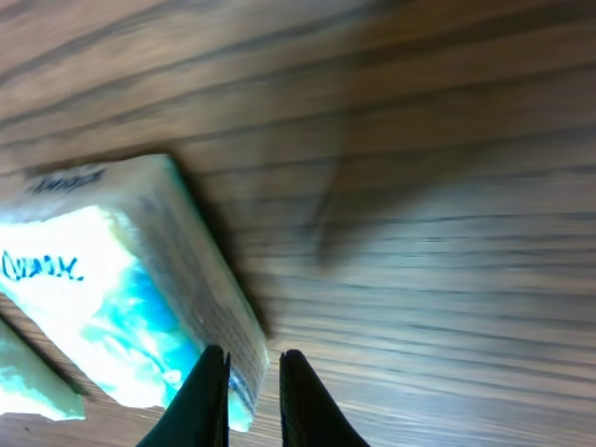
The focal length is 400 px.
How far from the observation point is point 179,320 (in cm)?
9.4

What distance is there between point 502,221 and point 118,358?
9.8cm

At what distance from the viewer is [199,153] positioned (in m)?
0.087

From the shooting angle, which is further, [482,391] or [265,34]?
[482,391]

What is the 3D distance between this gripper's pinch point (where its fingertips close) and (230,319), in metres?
0.021

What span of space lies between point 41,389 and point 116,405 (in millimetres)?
40

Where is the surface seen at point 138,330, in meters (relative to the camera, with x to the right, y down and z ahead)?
(-0.038, 0.026, 0.094)

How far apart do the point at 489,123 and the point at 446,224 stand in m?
0.023

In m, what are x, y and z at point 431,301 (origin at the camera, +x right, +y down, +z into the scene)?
(0.032, 0.019, 0.100)

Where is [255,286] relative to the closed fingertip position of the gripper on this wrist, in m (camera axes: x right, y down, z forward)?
(-0.004, -0.017, 0.018)

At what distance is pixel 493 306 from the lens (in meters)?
0.097

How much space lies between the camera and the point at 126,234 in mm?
81

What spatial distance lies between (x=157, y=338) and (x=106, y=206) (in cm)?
3.5

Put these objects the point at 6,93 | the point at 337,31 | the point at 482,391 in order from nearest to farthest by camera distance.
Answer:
the point at 337,31 → the point at 6,93 → the point at 482,391

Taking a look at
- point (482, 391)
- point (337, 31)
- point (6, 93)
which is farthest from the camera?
point (482, 391)

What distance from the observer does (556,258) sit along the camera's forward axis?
0.084 meters

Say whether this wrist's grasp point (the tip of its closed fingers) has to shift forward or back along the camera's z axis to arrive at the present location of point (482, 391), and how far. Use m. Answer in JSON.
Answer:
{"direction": "forward", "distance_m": 0.024}

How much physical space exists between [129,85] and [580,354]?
0.120 metres

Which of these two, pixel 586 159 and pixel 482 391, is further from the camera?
pixel 482 391

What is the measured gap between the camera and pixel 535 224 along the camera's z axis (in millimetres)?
80

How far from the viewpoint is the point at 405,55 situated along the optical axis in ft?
0.216

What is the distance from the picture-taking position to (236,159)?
0.086m

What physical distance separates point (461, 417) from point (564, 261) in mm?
71

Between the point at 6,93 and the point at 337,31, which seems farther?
the point at 6,93

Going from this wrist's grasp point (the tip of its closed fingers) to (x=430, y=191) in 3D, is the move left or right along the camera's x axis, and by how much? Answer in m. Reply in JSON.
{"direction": "right", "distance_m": 0.034}

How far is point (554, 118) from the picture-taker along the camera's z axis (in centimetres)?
6.7

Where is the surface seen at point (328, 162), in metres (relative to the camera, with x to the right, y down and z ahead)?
(0.006, -0.012, 0.082)
